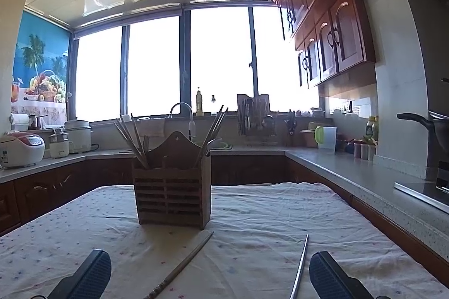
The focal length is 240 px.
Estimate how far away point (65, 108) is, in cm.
222.0
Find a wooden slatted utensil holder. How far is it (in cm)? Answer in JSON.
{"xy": [172, 192], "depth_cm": 45.3}
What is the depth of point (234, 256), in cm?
34.4
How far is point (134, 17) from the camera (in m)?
2.028
